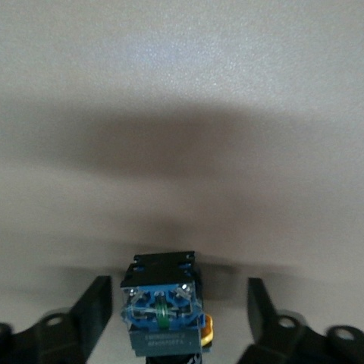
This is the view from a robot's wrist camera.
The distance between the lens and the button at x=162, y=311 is 13.0 centimetres.
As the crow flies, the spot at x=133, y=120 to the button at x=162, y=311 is 8.7 centimetres.
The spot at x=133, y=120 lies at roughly 13.6 centimetres from the camera.
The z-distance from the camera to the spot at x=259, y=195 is 14.2 centimetres.
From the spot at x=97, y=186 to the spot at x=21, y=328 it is 9.8 centimetres.
